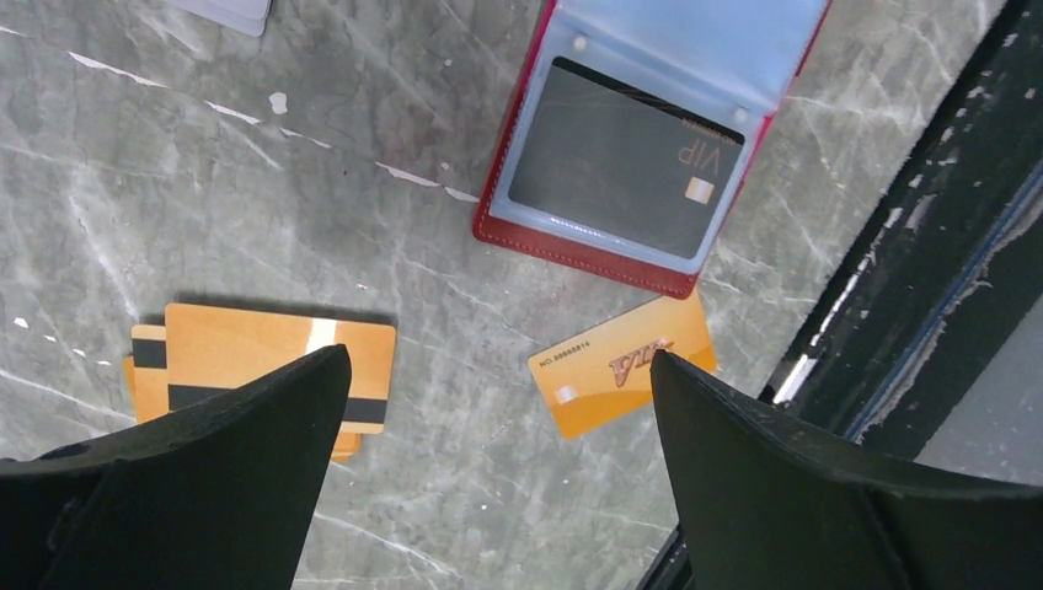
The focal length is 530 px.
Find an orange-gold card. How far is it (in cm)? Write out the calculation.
Location: (592, 375)
Edge pixels: (547, 400), (707, 325)
Size in the image = √((707 − 547)² + (400 − 325)²) = 177 px
Real size ≈ 8.5 cm
Depth = focal length × real size ÷ size in the image = 530 × 8.5 ÷ 177 = 25.5 cm
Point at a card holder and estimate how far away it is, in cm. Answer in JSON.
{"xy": [631, 132], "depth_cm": 20.0}
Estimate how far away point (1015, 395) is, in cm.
31.4
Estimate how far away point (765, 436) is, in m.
0.09
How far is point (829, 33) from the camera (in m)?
0.21
